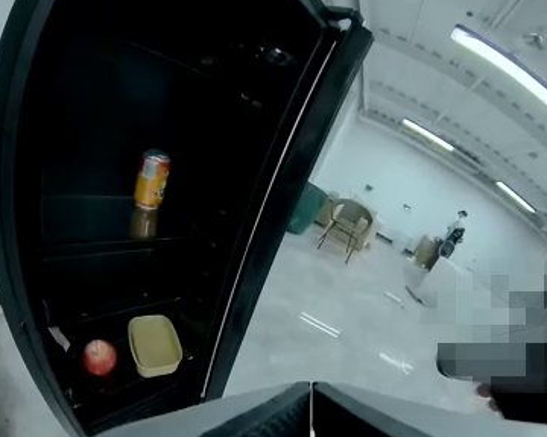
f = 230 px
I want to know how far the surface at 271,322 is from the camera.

The depth is 115.5 centimetres.

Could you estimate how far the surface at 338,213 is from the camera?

The camera is 283.1 centimetres from the surface at 338,213.

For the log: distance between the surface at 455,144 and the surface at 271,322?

I'd say 472.8 centimetres.

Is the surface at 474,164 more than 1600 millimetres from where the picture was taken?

Yes.

